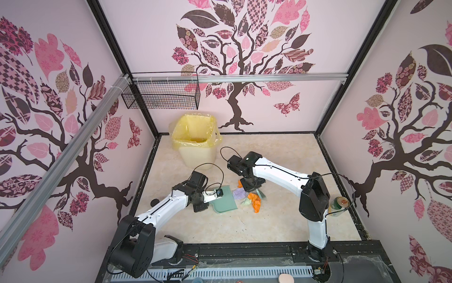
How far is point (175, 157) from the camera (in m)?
1.102
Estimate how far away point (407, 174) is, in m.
0.660
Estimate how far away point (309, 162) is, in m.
1.077
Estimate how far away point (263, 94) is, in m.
1.050
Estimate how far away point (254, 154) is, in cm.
63.6
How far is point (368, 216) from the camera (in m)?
0.857
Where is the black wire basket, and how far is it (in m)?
(157, 90), 0.957 m
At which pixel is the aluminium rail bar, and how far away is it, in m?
(120, 89), 0.812 m
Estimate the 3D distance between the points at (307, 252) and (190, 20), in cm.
113.6
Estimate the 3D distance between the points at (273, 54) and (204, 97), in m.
0.453
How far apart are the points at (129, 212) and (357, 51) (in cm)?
145.0
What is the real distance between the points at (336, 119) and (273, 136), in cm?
41.7
